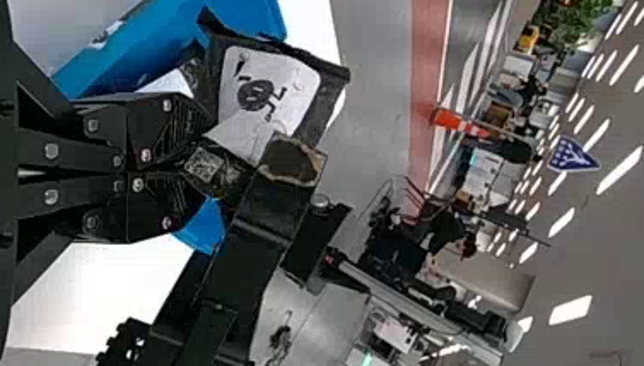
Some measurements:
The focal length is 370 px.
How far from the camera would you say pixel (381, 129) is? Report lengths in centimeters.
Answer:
343.1 centimeters
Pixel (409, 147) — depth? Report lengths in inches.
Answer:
176.5 inches
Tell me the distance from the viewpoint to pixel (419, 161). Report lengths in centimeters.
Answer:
524.1 centimeters
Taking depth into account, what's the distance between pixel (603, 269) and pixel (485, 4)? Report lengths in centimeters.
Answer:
353.9 centimeters
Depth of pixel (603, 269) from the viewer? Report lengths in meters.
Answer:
4.127 meters
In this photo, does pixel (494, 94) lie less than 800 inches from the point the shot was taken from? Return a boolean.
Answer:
True
